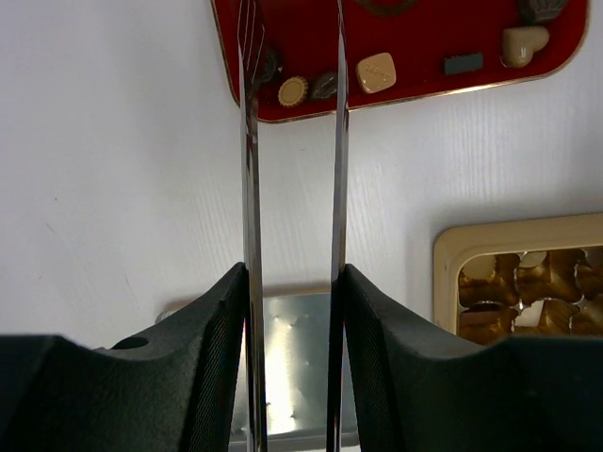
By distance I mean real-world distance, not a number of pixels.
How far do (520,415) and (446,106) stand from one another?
0.910 ft

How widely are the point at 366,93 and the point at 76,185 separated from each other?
25.1cm

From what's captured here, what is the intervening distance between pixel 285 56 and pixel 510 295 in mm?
243

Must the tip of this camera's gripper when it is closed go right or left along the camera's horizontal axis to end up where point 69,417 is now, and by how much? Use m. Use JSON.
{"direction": "left", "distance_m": 0.020}

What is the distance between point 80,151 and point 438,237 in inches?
12.02

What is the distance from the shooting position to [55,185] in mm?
314

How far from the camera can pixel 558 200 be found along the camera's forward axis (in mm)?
293

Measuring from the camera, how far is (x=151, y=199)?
31.3 cm

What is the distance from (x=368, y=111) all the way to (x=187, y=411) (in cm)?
25.5

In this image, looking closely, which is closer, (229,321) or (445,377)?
(445,377)

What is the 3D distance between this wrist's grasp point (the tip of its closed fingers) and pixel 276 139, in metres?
0.167

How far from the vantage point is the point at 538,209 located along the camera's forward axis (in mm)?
296

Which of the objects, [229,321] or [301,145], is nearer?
[229,321]

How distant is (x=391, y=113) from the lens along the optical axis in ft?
0.913

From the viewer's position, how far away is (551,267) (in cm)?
29.3

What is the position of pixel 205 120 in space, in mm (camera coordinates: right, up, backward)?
(-75, 84, -288)

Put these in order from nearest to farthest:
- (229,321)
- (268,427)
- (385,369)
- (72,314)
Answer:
1. (385,369)
2. (229,321)
3. (72,314)
4. (268,427)

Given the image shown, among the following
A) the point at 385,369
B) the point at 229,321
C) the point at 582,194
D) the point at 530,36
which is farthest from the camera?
the point at 582,194

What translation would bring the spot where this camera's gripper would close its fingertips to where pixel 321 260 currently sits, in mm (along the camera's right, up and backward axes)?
(20, -10, -173)

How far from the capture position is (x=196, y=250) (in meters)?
0.327

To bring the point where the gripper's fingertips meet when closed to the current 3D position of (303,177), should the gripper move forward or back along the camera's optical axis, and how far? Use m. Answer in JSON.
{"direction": "forward", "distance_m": 0.150}

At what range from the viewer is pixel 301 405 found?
0.378 metres

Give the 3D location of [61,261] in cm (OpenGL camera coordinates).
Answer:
(-22.2, -3.1, -33.8)

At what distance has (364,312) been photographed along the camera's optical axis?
0.099 meters

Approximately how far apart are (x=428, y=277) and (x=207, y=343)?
27.7 centimetres

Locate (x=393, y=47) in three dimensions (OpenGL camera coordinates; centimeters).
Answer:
(6.5, 12.9, -26.2)

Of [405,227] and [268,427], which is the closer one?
[405,227]
